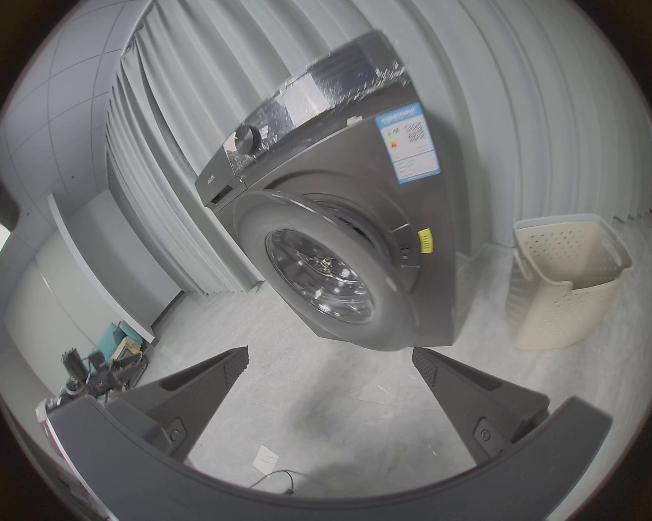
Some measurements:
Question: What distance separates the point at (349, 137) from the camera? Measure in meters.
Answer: I'd say 0.245 meters.

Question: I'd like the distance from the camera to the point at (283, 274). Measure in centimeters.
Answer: Its depth is about 52.3 centimeters.

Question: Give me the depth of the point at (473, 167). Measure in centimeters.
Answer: 54.3 centimeters from the camera.

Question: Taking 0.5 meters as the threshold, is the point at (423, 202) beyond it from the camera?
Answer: no

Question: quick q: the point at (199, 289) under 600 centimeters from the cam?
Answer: yes

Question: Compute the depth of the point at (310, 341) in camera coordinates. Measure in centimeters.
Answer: 86.6 centimeters.

